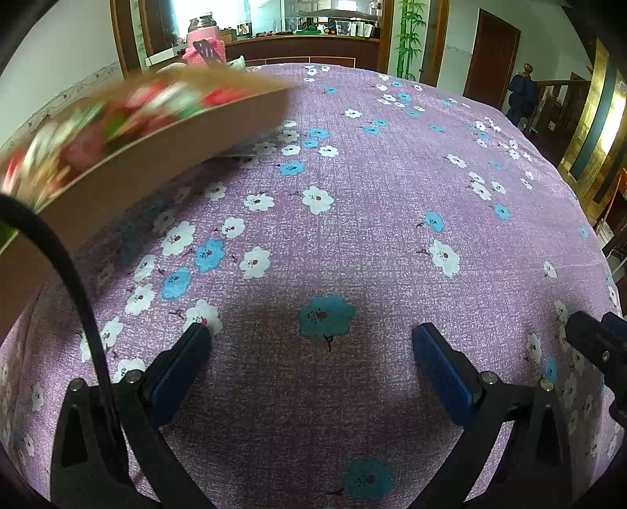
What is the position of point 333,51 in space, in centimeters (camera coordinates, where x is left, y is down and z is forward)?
(-9.9, -89.1, 74.9)

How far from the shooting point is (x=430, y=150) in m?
0.22

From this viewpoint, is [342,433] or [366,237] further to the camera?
[366,237]

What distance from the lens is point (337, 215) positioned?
0.16m

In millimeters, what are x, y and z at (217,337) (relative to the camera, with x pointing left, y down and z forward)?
(46, 39, 108)

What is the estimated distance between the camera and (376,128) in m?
0.24

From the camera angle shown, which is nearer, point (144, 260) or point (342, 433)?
point (342, 433)

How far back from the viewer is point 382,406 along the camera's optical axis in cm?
8.9

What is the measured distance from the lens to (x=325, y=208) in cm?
16.0

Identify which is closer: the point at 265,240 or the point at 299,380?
the point at 299,380

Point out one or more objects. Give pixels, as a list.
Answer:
- cardboard snack box [164,156]

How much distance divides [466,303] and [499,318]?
0.089ft

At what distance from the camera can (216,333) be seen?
0.11 meters

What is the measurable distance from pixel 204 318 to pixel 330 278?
7.0 centimetres

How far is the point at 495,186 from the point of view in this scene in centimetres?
18.9

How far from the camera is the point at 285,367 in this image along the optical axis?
0.333 ft

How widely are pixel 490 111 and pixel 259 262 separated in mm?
586
